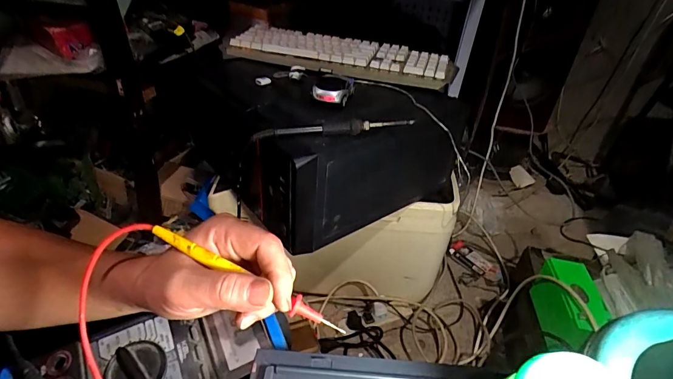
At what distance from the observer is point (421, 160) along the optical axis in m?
0.614

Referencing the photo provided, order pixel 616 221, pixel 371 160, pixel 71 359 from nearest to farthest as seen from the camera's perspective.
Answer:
pixel 71 359, pixel 371 160, pixel 616 221

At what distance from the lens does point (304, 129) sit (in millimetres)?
476

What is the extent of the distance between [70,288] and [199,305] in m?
0.129

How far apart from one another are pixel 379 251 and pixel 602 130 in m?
1.014

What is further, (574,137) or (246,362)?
(574,137)

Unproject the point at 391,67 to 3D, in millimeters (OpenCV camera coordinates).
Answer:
(102, -227, 678)

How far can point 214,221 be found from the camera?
9.76 inches

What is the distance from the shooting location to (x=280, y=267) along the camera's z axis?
23.0cm

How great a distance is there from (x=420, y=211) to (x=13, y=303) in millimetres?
585

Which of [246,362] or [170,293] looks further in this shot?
[246,362]

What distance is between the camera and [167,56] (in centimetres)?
69.8

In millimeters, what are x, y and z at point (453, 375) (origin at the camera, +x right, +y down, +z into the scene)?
(82, 130, 257)

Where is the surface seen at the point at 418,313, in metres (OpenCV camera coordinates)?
(0.183, 0.276, 0.819)

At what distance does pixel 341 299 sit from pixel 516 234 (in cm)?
60.5

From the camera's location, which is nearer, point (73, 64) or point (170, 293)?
point (170, 293)

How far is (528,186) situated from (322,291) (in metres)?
0.900

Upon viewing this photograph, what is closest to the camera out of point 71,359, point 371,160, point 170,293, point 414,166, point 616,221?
point 170,293

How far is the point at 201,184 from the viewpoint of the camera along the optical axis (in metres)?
0.942

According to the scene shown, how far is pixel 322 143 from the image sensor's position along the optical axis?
1.544 ft

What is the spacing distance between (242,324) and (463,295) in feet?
2.671

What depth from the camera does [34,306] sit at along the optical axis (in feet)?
0.910

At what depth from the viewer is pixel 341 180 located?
52.6 centimetres
